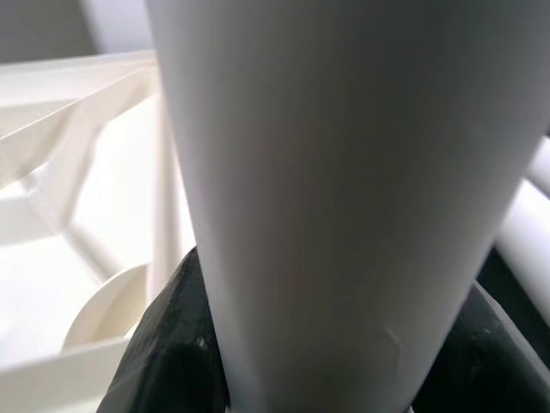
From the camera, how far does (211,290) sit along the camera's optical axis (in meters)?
0.06

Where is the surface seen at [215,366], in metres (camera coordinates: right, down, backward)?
(-0.010, 0.028, -0.060)

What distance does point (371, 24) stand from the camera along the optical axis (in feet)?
0.13

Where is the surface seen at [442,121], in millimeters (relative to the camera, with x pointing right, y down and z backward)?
(21, -10, -44)

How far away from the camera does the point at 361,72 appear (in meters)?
0.04

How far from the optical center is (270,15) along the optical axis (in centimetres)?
4.1

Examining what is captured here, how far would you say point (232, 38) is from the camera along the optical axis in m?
0.04

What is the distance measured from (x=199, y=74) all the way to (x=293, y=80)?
0.047ft

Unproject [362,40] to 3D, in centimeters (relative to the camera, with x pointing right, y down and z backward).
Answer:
(1.0, -1.9, -4.0)

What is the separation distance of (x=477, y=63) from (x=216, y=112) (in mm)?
34

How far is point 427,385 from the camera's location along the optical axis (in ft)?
0.20

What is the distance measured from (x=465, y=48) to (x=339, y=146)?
0.72 inches

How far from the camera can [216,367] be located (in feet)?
0.20

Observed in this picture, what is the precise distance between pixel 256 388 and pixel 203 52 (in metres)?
0.06

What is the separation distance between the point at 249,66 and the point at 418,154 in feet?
0.08

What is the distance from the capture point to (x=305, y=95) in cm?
4.3

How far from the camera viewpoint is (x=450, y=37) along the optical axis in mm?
40
